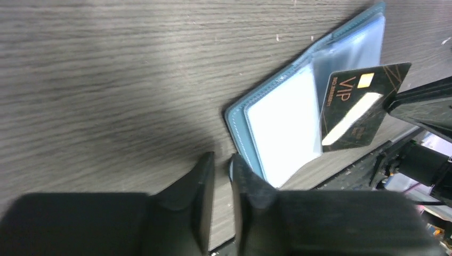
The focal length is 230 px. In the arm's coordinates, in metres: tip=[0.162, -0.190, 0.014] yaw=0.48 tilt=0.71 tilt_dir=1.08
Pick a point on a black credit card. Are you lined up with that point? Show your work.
Black credit card: pixel (363, 88)
Going straight down, the gripper lands at: (216, 153)
Offset right in the image ≈ 0.101 m
Offset up in the image ≈ 0.036 m
Image right, in the arm's axes = (cos(yaw), sin(yaw)) = (cos(0.48), sin(0.48)) = (0.887, 0.462)
Image up, in the arm's axes = (-sin(yaw), cos(yaw)) = (-0.462, 0.887)
Move = offset right × image right + offset up × image up = 0.101 × (0.887, 0.462) + 0.036 × (-0.462, 0.887) = (0.073, 0.079) m
Goal = tip + move = (0.162, -0.190) + (0.073, 0.079) = (0.235, -0.111) m
Distance to move = √(0.073² + 0.079²) = 0.108 m
Lined up (within 0.02 m)? 0.108 ≥ 0.02, so no
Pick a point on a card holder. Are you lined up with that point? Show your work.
Card holder: pixel (333, 45)
Going straight down, the gripper lands at: (216, 153)
Offset right in the image ≈ 0.090 m
Offset up in the image ≈ 0.062 m
Image right, in the arm's axes = (cos(yaw), sin(yaw)) = (cos(0.48), sin(0.48)) = (0.887, 0.462)
Image up, in the arm's axes = (-sin(yaw), cos(yaw)) = (-0.462, 0.887)
Move = offset right × image right + offset up × image up = 0.090 × (0.887, 0.462) + 0.062 × (-0.462, 0.887) = (0.051, 0.097) m
Goal = tip + move = (0.162, -0.190) + (0.051, 0.097) = (0.213, -0.093) m
Distance to move = √(0.051² + 0.097²) = 0.110 m
Lined up (within 0.02 m)? 0.110 ≥ 0.02, so no
